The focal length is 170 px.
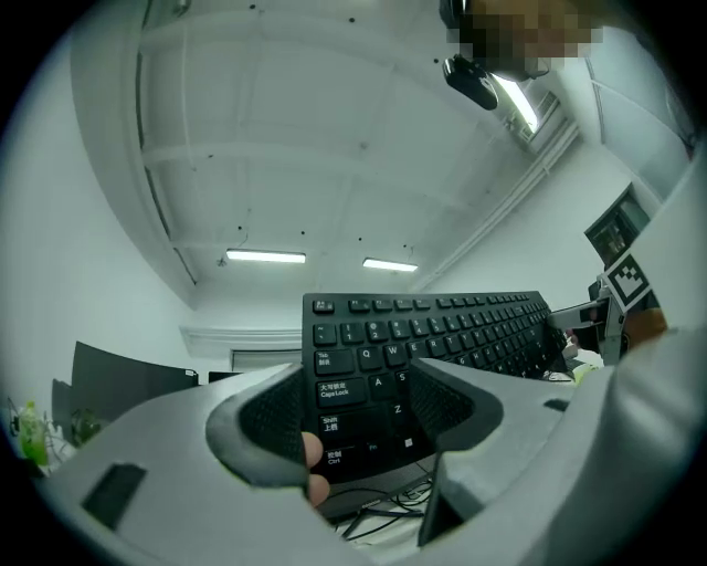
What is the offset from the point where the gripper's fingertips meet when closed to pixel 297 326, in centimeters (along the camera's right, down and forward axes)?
(-120.6, 89.5, 319.1)

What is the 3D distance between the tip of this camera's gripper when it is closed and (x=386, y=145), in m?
2.55

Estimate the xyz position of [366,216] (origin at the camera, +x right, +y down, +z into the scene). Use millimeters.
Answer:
(188, -1135, 2794)

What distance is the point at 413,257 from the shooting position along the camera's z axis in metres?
3.96

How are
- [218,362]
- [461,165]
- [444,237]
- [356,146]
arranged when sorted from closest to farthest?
[356,146] → [461,165] → [218,362] → [444,237]

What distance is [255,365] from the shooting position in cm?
297.8

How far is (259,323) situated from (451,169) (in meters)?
4.50

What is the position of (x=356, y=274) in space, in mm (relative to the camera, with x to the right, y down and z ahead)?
(21, -155, 3996)

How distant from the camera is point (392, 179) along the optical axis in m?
2.17

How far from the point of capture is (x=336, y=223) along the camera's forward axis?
9.205 ft

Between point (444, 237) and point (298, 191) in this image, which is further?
point (444, 237)

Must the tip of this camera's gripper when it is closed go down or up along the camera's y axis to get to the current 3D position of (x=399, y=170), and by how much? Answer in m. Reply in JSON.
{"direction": "up", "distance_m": 1.682}

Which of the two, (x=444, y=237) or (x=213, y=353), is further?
(x=444, y=237)

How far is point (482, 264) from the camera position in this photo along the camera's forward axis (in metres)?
2.85

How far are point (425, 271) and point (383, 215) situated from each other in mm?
2276

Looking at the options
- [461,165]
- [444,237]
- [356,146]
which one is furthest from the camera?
[444,237]

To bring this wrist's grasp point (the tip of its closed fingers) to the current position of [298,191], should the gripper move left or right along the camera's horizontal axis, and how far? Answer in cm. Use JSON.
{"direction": "left", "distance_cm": 83.2}

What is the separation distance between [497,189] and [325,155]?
10.043 feet

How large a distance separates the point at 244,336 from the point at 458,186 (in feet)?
15.88

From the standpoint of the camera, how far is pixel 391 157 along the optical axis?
6.499 feet

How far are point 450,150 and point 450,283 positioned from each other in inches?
106.00

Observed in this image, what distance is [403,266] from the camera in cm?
317.3

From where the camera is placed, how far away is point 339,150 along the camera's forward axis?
181.6cm

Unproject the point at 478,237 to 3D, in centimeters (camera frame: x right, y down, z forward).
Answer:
(232.5, -83.0, 267.6)

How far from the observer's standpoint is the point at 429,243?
3.65 meters

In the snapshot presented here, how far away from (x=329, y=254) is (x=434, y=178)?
7.755 ft

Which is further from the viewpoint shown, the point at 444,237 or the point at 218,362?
the point at 444,237
